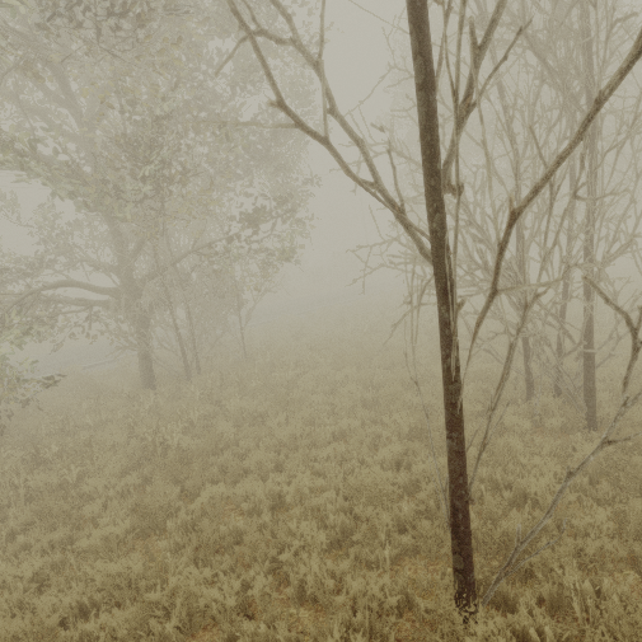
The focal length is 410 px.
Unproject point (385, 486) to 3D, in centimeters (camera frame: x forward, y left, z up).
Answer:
(526, -87, -219)

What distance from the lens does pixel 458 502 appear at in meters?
3.25

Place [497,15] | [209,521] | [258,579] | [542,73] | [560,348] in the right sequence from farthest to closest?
[560,348] → [542,73] → [209,521] → [258,579] → [497,15]

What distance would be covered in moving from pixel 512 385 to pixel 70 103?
40.7 ft

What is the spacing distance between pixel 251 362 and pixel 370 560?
9.90 metres

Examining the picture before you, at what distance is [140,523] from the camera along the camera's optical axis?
229 inches

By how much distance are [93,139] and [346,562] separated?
39.5 ft

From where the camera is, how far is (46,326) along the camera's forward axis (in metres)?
11.6

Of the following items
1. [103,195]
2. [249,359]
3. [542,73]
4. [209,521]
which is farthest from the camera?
[249,359]

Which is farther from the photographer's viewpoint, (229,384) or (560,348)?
(229,384)

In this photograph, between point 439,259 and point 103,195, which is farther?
point 103,195

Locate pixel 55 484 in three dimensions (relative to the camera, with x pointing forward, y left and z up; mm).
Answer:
(7159, 4415, -2767)

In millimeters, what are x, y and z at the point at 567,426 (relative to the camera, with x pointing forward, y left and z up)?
(6623, -4264, -1826)

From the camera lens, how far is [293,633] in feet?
12.5

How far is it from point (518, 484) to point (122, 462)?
6.55 metres

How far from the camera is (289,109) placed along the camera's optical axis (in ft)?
10.7

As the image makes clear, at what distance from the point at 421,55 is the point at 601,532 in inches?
193

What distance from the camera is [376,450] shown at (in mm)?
7352

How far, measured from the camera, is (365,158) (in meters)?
3.24

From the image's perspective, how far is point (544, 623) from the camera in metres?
3.33

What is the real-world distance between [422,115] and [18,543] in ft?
24.8

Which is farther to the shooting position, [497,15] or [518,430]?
[518,430]

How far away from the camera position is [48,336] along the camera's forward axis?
13763 millimetres
